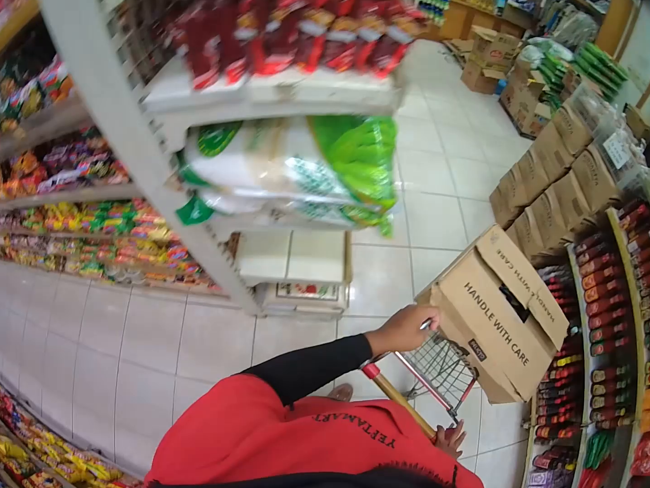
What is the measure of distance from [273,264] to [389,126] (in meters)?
0.550

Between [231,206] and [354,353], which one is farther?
[231,206]

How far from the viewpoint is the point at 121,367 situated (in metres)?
1.205

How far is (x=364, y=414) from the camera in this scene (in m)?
0.238

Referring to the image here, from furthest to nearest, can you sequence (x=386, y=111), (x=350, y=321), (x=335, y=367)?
(x=350, y=321) → (x=335, y=367) → (x=386, y=111)

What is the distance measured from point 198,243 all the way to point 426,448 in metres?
0.625

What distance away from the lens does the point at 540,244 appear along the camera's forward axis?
1220mm

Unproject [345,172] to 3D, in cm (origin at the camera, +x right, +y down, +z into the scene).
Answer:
(3.3, -11.4, 44.0)

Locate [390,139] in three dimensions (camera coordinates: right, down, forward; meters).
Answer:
(0.133, -0.210, 0.521)

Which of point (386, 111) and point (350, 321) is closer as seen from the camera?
point (386, 111)

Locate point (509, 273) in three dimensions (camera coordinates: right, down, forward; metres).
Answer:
(0.555, 0.085, 0.703)

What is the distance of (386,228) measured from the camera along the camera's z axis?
53.4cm

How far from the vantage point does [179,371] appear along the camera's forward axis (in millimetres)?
1221

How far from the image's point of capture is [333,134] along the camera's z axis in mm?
452

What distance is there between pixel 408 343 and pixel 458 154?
2137 millimetres

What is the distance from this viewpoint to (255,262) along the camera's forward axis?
86.8 centimetres

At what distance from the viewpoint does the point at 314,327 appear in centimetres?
139.7

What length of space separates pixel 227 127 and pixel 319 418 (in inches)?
17.69

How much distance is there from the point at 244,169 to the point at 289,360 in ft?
0.992

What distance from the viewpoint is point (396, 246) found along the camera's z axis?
5.004ft

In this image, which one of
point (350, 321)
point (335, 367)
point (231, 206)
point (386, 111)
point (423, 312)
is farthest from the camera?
point (350, 321)

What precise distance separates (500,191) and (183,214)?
1855mm
